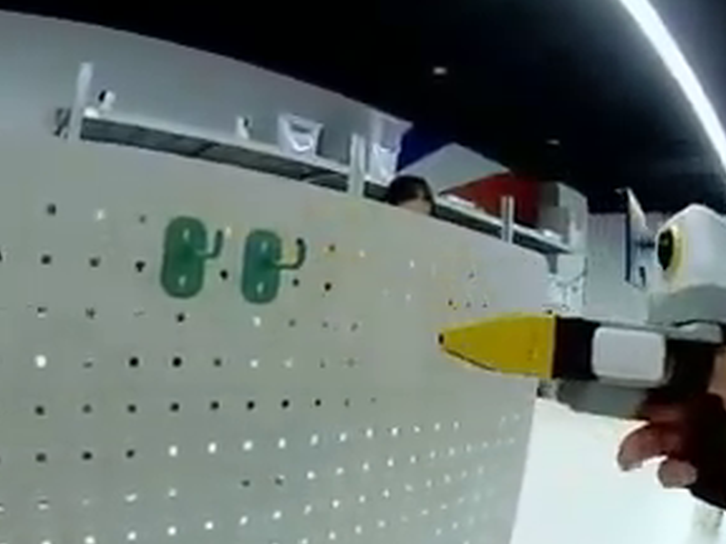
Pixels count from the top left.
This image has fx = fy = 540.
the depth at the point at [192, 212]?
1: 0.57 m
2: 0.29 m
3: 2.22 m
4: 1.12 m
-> 2
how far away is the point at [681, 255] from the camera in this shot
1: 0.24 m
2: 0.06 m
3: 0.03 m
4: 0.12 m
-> 1
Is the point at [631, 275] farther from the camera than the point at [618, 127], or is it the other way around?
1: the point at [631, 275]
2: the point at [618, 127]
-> 2
